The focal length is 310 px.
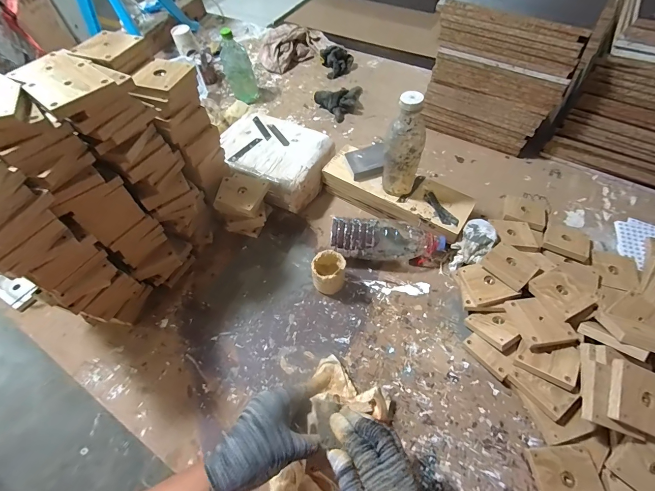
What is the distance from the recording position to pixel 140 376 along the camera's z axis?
0.535m

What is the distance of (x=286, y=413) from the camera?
1.135 ft

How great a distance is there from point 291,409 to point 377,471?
0.113 meters

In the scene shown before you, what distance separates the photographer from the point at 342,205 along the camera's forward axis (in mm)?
765

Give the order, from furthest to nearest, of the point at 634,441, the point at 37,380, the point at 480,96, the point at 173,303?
the point at 37,380
the point at 480,96
the point at 173,303
the point at 634,441

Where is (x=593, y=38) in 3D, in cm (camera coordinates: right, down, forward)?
(62.1, -48.2, 71.7)

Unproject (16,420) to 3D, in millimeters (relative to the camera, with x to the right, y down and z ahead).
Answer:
(-1258, 709, 1244)

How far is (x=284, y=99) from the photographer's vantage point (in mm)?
998

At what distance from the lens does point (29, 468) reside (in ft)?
3.780

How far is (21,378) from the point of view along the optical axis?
1.333m

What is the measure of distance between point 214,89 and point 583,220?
1148 millimetres

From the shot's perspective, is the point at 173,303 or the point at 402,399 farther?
the point at 173,303

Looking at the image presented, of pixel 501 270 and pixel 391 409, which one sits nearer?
pixel 391 409

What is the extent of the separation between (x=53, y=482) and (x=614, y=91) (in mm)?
2052

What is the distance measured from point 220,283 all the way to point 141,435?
11.14 inches

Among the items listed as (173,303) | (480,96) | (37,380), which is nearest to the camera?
(173,303)

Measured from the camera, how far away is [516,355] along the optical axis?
0.520 m

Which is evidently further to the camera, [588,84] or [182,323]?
[588,84]

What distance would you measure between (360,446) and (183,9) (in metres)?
1.576

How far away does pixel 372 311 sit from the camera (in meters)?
0.615

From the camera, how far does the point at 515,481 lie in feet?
1.517

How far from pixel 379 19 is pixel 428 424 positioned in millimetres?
2659

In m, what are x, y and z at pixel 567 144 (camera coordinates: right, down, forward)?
(0.590, -0.249, 0.757)
